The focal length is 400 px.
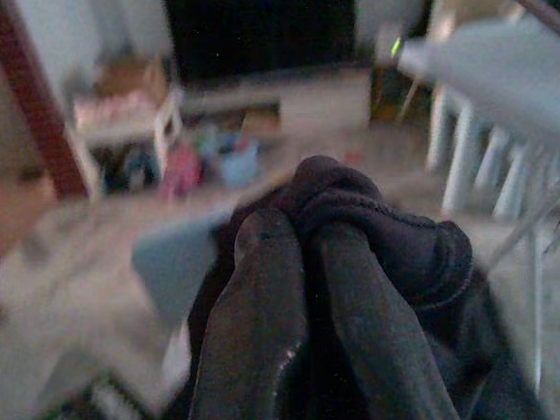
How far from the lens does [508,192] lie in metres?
1.354

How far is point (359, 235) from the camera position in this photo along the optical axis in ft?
0.259

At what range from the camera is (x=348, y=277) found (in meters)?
0.066

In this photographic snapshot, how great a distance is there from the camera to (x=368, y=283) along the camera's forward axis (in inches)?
2.59

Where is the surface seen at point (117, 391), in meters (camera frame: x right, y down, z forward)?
(-0.345, 0.385, 0.830)

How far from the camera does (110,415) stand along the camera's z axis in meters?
0.780

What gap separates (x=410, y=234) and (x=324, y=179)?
2.4cm

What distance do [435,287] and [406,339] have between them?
45mm

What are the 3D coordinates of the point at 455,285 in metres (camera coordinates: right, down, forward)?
(0.045, 0.019, 0.102)

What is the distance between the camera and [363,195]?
90mm

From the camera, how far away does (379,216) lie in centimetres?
8.8

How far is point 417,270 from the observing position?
94mm

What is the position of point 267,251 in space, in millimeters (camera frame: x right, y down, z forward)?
(-2, 7, 72)

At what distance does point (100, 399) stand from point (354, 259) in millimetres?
912

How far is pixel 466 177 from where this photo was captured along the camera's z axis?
1.385 metres

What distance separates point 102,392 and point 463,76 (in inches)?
35.99
